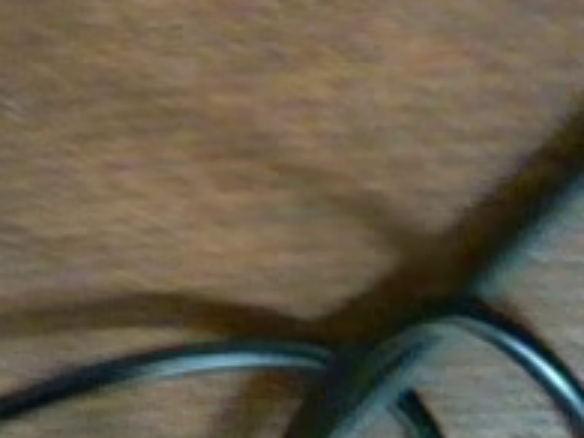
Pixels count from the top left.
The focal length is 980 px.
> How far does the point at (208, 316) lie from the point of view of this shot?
11cm
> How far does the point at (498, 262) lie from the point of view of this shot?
11cm
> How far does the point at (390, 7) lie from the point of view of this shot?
10cm
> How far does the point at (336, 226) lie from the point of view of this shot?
11cm
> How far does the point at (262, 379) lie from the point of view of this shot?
11cm
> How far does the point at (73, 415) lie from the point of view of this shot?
11cm
